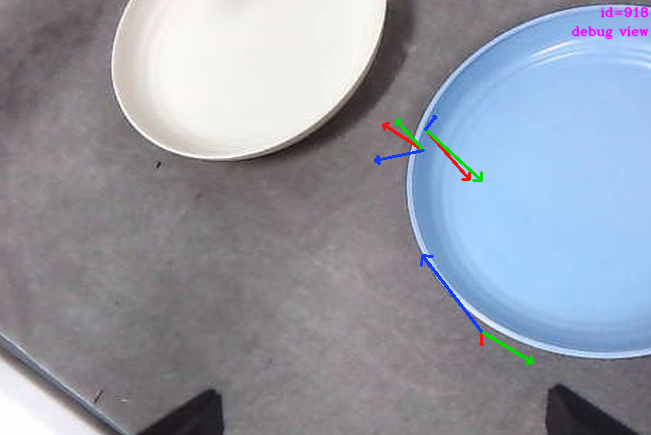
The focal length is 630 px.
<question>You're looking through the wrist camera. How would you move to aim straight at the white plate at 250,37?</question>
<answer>left 94 millimeters, up 55 millimeters</answer>
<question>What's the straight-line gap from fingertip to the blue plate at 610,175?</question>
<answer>approx. 267 millimeters</answer>
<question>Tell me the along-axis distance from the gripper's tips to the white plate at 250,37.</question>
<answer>approx. 367 millimeters</answer>
